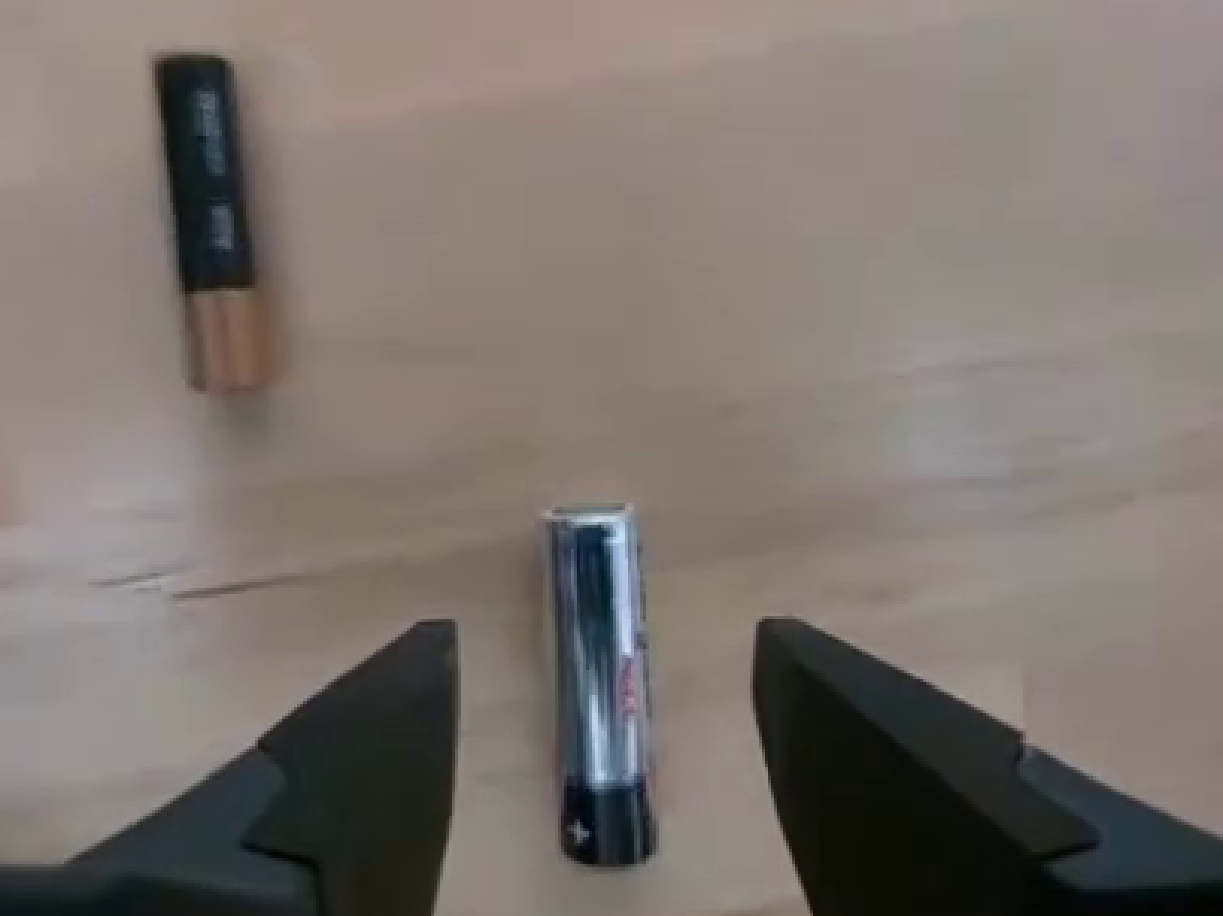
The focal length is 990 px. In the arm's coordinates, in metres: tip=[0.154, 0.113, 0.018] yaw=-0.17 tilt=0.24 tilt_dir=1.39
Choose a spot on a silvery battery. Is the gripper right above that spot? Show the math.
Silvery battery: at (593, 687)
Spot straight below the gripper: (607, 622)
Gap right in the image ≈ -0.002 m
Gap up in the image ≈ -0.010 m
Image right, in the arm's axes = (cos(yaw), sin(yaw)) = (cos(-0.17), sin(-0.17)) = (0.986, -0.169)
Image up, in the arm's axes = (-sin(yaw), cos(yaw)) = (0.169, 0.986)
Move = gap right · image right + gap up · image up = -0.002 · (0.986, -0.169) + (-0.010) · (0.169, 0.986) = (-0.004, -0.010) m
Goal = tip + move = (0.154, 0.113) + (-0.004, -0.010) = (0.150, 0.103) m
Length of the move = √((-0.004)² + (-0.010)²) = 0.011 m
Lined up (within 0.02 m)? 0.011 < 0.02, so yes
